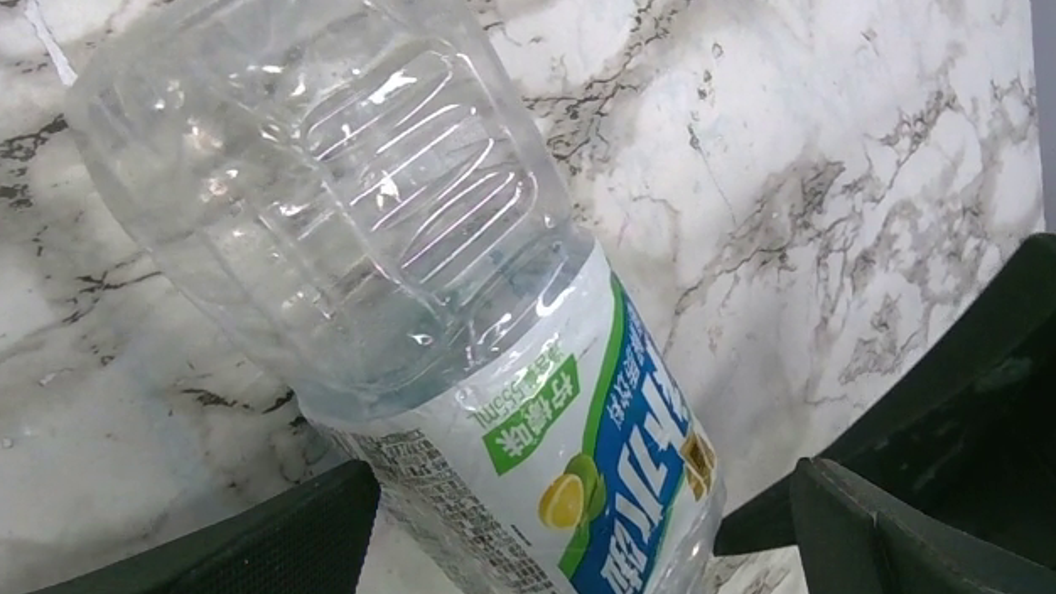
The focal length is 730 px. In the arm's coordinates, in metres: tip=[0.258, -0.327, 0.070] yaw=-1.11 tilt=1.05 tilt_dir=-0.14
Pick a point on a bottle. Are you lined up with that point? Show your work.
Bottle: pixel (508, 407)
Spot straight below the gripper: (581, 475)
Offset right in the picture ~ -0.018 m
Offset up in the picture ~ 0.015 m
Picture right, in the arm's axes = (cos(yaw), sin(yaw)) = (cos(-1.11), sin(-1.11)) = (0.445, -0.896)
Picture up, in the arm's axes = (-sin(yaw), cos(yaw)) = (0.896, 0.445)
Move = offset right * picture right + offset up * picture up = -0.018 * (0.445, -0.896) + 0.015 * (0.896, 0.445) = (0.005, 0.023) m
Target = tip + move = (0.258, -0.327) + (0.005, 0.023) = (0.263, -0.304) m
Distance to move = sqrt(0.005**2 + 0.023**2) = 0.024 m
Lined up (within 0.02 m)? 0.024 >= 0.02, so no
